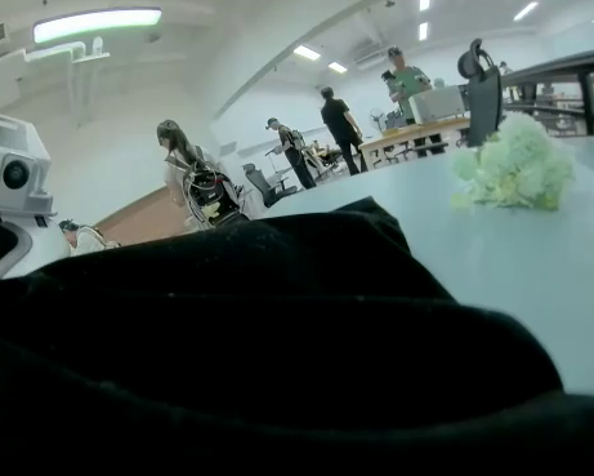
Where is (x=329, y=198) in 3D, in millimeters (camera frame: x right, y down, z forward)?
(86, -106, 518)

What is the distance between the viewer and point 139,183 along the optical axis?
2.112 metres

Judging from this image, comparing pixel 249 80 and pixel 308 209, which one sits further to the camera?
pixel 249 80

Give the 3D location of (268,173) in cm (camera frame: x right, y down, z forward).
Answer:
(-56.0, -133.3, 391.3)

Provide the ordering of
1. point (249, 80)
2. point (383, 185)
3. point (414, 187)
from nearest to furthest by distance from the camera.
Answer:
point (414, 187) → point (383, 185) → point (249, 80)

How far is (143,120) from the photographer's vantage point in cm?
212.6

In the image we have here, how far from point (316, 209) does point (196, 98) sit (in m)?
3.616

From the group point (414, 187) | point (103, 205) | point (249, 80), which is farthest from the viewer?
point (249, 80)

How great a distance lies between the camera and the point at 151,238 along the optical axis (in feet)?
7.301

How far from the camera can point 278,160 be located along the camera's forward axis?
4111mm

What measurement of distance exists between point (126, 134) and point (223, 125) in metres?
1.633

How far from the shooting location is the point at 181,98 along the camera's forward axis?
2.551m

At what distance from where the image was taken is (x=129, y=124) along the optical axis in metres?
1.970

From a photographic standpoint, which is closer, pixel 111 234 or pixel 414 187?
pixel 414 187

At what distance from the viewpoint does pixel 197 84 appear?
2508 millimetres

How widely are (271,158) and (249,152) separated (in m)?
0.551

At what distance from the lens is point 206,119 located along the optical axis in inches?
112.83

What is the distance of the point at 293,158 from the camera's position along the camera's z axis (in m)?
3.533

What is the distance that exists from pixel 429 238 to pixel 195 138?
136.76 inches

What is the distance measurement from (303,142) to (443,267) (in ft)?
12.728

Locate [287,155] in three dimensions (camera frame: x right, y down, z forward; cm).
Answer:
(-14.4, -154.5, 354.6)

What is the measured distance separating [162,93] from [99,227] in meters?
2.326
